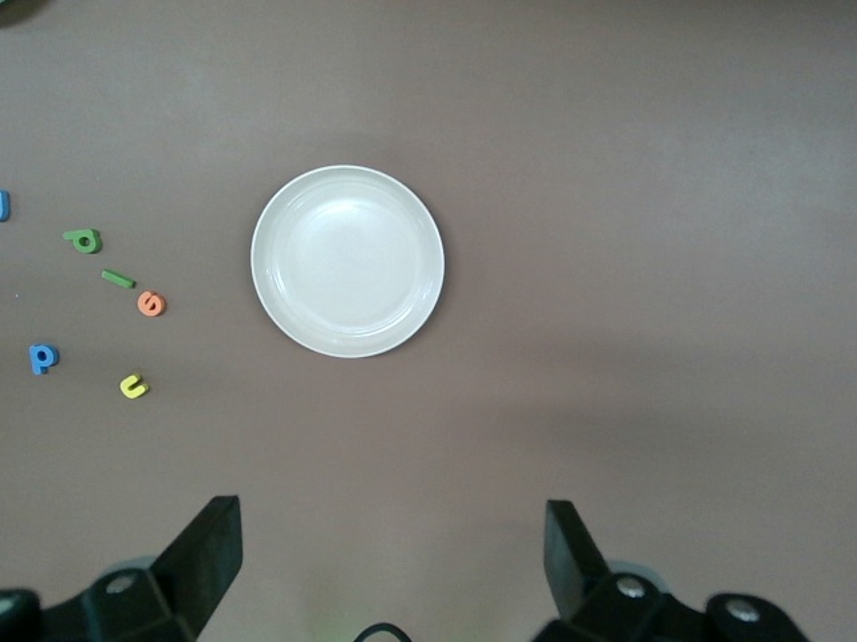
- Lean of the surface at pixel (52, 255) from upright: 90°
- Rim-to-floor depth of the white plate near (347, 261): 1.1 cm
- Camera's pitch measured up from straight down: 12°
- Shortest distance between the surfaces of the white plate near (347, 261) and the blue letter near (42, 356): 24.7 cm
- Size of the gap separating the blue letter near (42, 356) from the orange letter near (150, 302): 11.3 cm
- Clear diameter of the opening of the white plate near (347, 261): 18.5 cm
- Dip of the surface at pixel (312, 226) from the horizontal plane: 3°
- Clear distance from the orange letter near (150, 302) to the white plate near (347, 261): 10.8 cm
